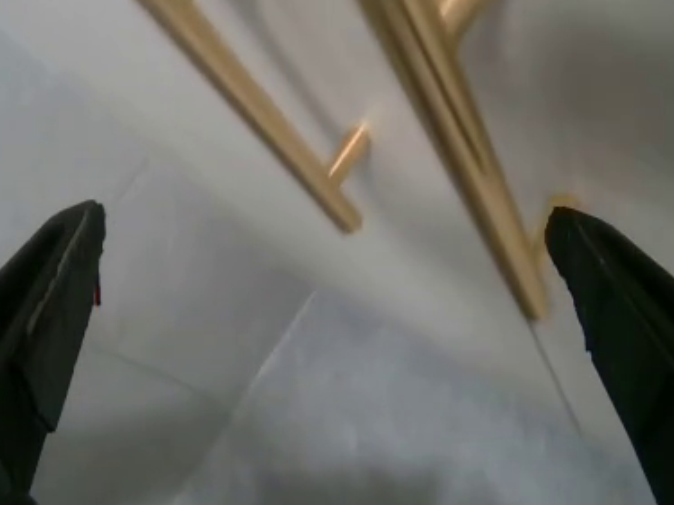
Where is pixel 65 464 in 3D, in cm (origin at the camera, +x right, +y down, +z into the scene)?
(-33.0, 25.8, 69.1)

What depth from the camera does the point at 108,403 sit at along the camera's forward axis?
0.691m

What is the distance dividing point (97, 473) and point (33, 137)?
18.26 inches

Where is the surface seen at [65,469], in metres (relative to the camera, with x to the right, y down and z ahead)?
(-0.332, 0.266, 0.694)

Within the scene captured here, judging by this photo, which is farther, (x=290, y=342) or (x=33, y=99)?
(x=290, y=342)

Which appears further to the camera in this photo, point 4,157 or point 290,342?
point 290,342

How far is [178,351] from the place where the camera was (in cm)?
72.8

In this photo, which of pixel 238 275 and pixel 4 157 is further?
pixel 238 275

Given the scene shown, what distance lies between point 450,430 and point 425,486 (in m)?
0.073

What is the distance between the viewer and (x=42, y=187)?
0.495 m

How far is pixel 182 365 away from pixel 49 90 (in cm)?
40.2

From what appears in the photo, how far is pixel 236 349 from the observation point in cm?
79.2

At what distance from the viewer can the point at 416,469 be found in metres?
0.741

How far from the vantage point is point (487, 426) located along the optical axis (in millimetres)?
722

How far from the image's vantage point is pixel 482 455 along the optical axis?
0.714 m

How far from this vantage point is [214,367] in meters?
0.784

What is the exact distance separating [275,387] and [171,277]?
29.2 centimetres

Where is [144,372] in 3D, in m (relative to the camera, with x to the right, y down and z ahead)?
(-0.237, 0.148, 0.706)

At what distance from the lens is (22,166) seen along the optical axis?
475 millimetres

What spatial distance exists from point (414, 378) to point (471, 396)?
0.252 feet

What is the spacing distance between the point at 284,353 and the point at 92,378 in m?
0.299
